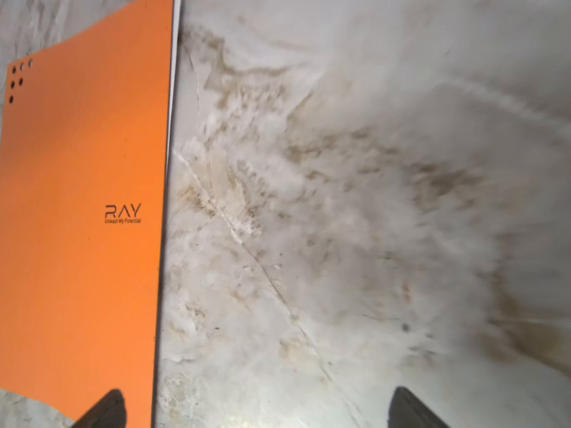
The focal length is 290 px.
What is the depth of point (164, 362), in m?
0.192
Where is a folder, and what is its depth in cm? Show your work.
Pixel: (75, 252)
Opposite edges: (65, 415), (88, 28)
Span in the image = √((88 - 65)² + (415 - 28)²) = 388 px
Real span ≈ 31.2 cm
Distance = focal length × real span / span in the image = 290 × 31.2 / 388 = 23.3 cm
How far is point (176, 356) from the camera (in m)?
0.187
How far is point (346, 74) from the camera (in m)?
0.141
